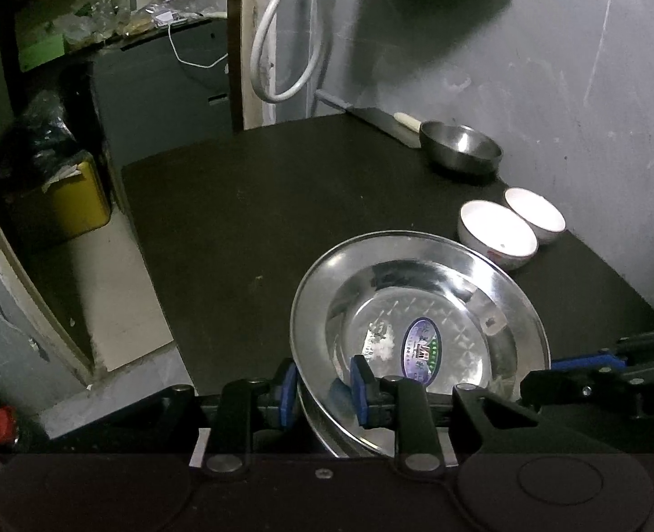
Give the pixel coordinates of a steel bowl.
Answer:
[461,146]

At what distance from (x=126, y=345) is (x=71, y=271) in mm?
558

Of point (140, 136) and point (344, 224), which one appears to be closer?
point (344, 224)

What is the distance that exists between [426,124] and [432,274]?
33.3 centimetres

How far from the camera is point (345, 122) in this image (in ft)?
1.804

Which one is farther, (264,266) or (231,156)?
(231,156)

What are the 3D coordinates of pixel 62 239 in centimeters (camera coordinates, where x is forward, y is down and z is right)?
(130.7, -15.1, -132.1)

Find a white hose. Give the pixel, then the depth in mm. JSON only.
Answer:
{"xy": [257, 46], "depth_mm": 516}

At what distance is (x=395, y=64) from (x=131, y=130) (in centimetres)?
82.4

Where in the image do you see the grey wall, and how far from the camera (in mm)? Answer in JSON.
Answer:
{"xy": [592, 108], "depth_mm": 295}

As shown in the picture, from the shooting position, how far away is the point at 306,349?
164 mm

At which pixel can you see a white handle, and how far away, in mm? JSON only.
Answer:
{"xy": [406, 122], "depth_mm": 547}

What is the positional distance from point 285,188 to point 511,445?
1.177ft

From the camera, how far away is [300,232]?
0.327 m

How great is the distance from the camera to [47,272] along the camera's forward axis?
118.7cm

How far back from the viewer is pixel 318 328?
17.8 centimetres

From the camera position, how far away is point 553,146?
0.367 m

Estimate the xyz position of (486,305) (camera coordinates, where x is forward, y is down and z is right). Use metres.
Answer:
(0.200, 0.024, 0.103)

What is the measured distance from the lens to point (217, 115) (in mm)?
1043

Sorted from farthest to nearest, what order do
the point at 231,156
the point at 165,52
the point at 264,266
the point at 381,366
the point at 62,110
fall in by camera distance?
1. the point at 62,110
2. the point at 165,52
3. the point at 231,156
4. the point at 264,266
5. the point at 381,366

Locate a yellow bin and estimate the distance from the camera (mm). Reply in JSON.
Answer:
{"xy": [72, 198], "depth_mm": 1216}

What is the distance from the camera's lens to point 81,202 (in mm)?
1260

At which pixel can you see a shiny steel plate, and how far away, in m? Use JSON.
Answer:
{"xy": [411, 298], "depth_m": 0.209}
